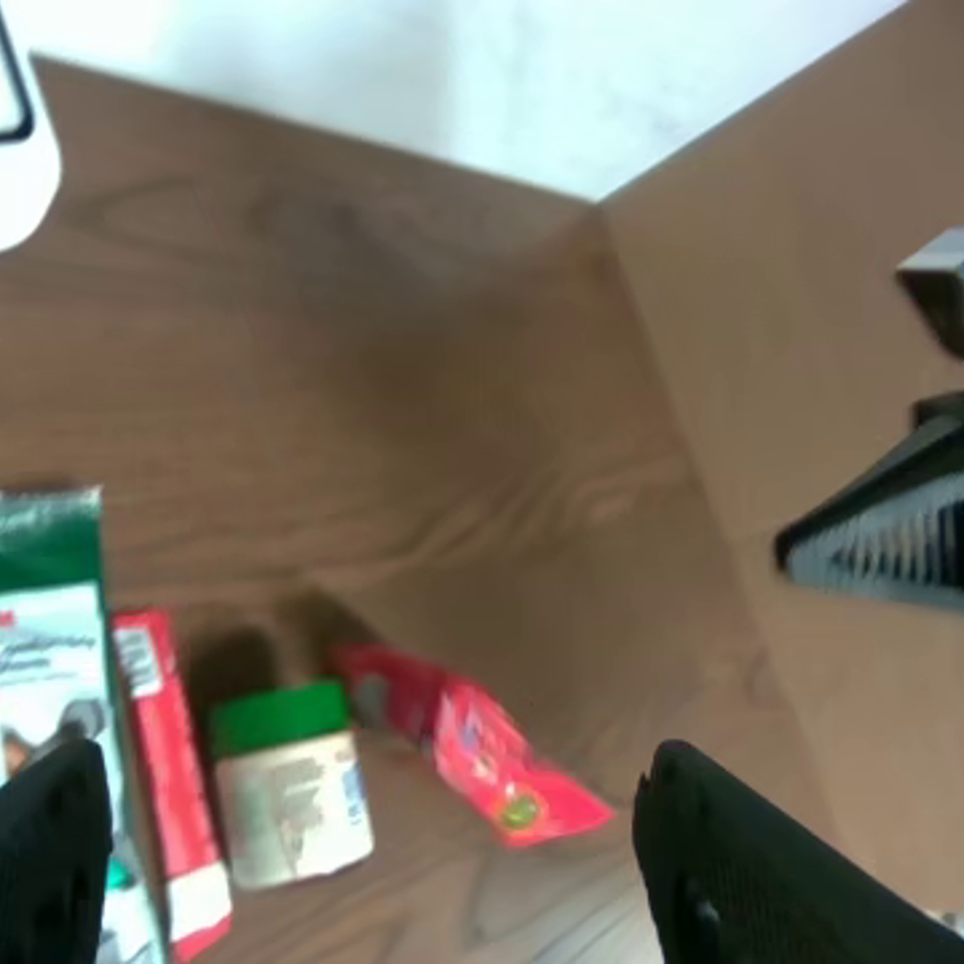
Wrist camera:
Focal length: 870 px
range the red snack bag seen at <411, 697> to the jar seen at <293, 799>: 9.2 cm.
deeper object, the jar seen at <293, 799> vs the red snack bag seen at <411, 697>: The red snack bag.
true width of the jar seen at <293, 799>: 6.3 cm.
